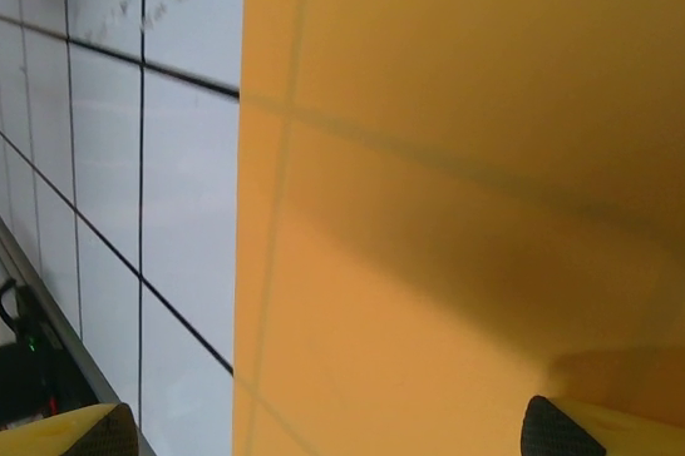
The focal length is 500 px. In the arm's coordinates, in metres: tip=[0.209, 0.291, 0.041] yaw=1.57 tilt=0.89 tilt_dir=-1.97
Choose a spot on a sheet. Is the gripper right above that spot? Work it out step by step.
Sheet: at (420, 252)
Going straight down, the gripper lands at: (438, 376)
Offset right in the picture ≈ -0.004 m
Offset up in the picture ≈ 0.029 m
Picture right, in the arm's axes = (cos(yaw), sin(yaw)) = (cos(1.57), sin(1.57)) = (0.001, 1.000)
Picture up, in the arm's axes = (-sin(yaw), cos(yaw)) = (-1.000, 0.001)
Move = offset right × picture right + offset up × picture up = -0.004 × (0.001, 1.000) + 0.029 × (-1.000, 0.001) = (-0.029, -0.004) m
New position = tip + move = (0.209, 0.291) + (-0.029, -0.004) = (0.180, 0.287) m
Distance to move = √((-0.029)² + (-0.004)²) = 0.029 m
Lined up (within 0.02 m)? 0.029 ≥ 0.02, so no
